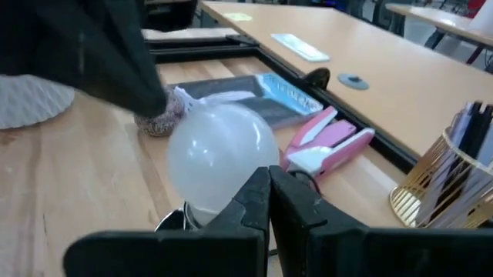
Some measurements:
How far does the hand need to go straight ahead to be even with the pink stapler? approximately 19.5 cm
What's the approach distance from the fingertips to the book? approximately 30.1 cm
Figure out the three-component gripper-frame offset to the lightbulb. left: 2.2 cm, then up: 1.0 cm, then forward: 1.5 cm
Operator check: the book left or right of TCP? right
